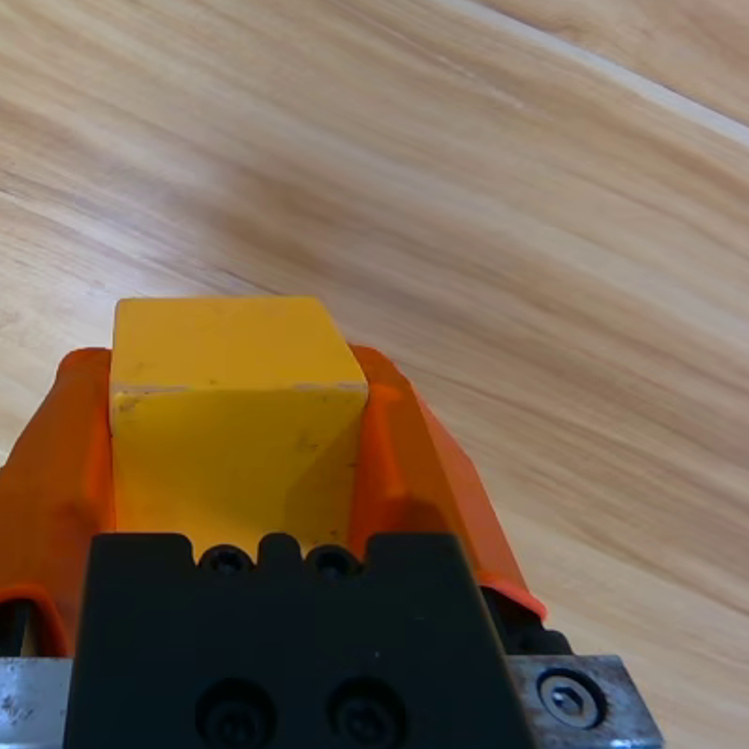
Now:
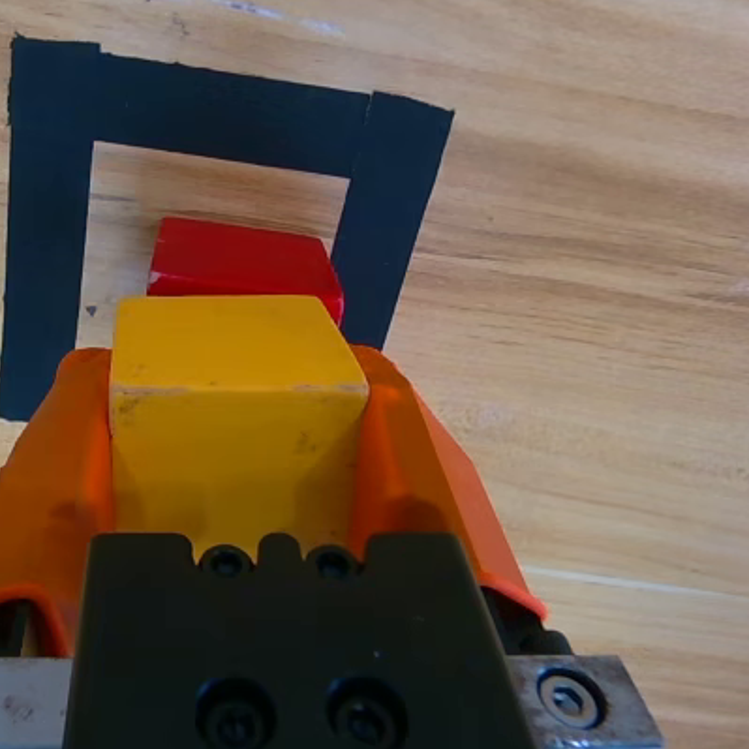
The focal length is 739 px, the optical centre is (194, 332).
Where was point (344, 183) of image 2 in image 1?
out of view
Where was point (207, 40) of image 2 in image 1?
out of view
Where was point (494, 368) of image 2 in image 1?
[14, 282]
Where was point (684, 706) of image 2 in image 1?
hidden
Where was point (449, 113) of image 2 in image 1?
out of view
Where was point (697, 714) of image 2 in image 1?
hidden
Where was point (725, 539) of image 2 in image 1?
hidden
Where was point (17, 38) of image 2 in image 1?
out of view
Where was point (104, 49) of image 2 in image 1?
out of view
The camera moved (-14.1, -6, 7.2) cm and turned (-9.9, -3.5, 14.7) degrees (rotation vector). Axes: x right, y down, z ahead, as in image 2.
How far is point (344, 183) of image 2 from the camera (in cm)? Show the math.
Same point in image 1: out of view, so can't triangulate
Depth by eye ≈ 17.8 cm
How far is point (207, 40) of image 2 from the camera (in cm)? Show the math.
Same point in image 1: out of view, so can't triangulate
Depth by eye ≈ 16.5 cm
